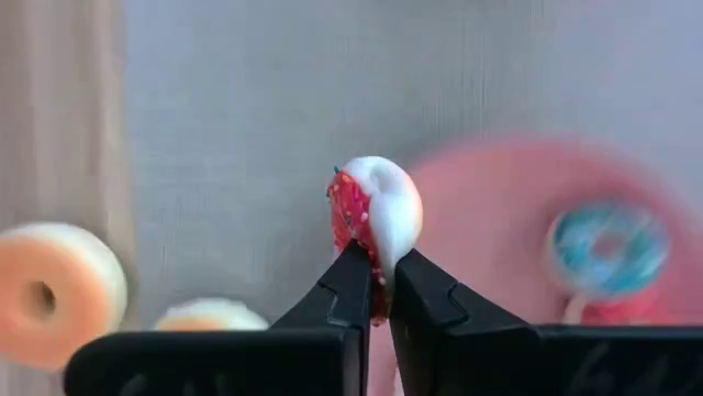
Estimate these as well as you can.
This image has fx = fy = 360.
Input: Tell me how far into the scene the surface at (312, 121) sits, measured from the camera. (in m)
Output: 0.207 m
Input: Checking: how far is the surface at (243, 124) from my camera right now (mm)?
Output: 209 mm
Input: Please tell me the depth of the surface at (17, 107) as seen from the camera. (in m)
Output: 0.218 m
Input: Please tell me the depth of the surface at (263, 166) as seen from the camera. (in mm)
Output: 210 mm
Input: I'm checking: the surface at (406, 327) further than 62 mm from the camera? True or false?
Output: True
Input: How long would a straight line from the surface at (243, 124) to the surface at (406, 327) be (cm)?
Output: 16.7 cm
